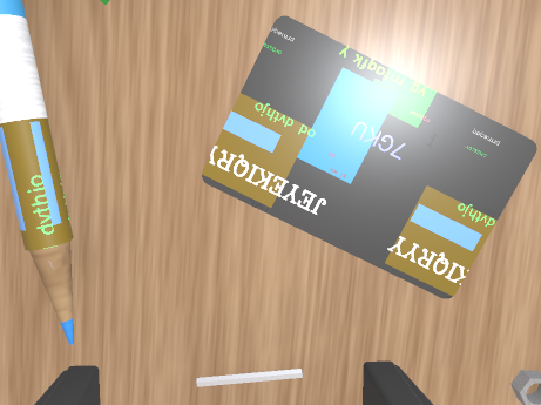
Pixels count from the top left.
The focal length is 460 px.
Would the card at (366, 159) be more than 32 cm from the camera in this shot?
Nope.

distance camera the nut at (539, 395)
15.3 cm.

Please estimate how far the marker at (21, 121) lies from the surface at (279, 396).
11.3 cm.

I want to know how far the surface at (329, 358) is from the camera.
14.9 cm.

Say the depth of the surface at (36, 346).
14.2 cm.

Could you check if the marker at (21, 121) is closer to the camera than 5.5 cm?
Nope.

